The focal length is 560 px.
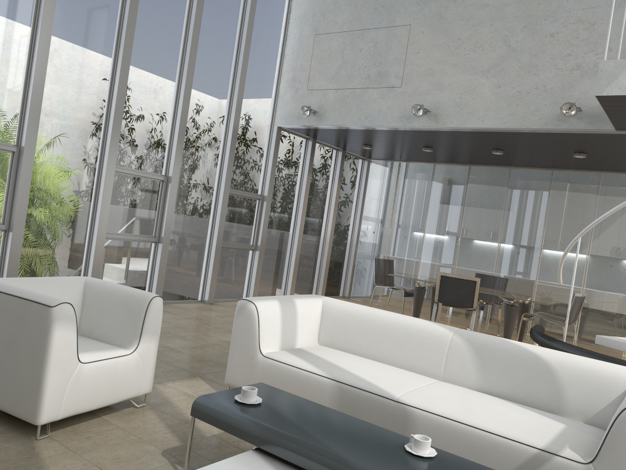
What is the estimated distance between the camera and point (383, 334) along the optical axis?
3953 mm

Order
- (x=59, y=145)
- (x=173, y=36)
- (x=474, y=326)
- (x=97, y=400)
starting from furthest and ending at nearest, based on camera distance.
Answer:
(x=474, y=326)
(x=173, y=36)
(x=59, y=145)
(x=97, y=400)

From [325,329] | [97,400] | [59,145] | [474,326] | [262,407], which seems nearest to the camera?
[262,407]

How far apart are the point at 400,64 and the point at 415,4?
31.1 inches

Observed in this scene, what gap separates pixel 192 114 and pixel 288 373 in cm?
459

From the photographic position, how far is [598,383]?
10.3 ft

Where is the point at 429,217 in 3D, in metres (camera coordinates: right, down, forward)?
(2.06, -0.32, 9.82)

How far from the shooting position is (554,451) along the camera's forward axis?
2631 mm

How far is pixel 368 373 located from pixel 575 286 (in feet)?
19.8

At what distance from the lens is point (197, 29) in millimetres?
6918

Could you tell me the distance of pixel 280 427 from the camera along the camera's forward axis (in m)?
2.37

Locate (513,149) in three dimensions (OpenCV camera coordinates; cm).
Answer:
(273, -116, 753)

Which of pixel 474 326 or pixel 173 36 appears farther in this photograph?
pixel 474 326

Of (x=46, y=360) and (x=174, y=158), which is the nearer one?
(x=46, y=360)

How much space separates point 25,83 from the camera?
5451 mm

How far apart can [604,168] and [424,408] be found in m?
6.35

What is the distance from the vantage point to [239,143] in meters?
7.92

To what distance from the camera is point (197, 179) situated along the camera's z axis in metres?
7.38

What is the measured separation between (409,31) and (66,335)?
19.5 feet

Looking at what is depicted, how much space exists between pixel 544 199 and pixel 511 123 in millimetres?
2796

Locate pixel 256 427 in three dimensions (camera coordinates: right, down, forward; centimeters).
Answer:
(-24, 82, 237)

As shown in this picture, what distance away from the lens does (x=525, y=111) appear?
246 inches

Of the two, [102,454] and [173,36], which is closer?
[102,454]
